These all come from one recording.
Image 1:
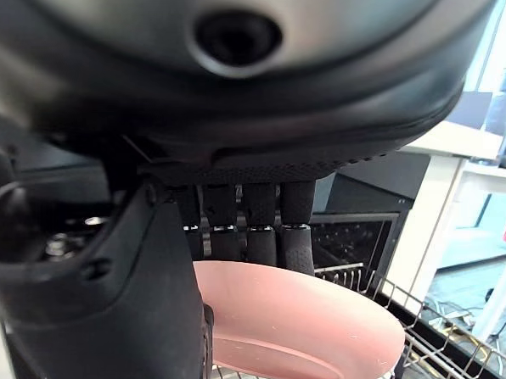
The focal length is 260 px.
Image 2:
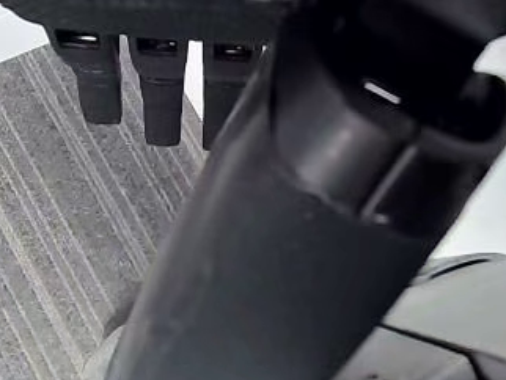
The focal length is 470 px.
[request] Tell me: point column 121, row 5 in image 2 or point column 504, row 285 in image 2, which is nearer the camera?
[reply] point column 121, row 5 in image 2
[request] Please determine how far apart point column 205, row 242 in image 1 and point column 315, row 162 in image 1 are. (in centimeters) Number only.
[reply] 8.3
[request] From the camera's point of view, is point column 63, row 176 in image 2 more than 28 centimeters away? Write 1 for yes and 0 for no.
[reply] 1
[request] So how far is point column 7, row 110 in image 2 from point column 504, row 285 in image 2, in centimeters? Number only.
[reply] 62.9
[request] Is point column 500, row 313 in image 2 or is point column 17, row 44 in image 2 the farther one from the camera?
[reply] point column 17, row 44 in image 2
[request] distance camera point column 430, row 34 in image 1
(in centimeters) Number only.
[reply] 4.4
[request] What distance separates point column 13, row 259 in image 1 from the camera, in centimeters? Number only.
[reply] 4.4
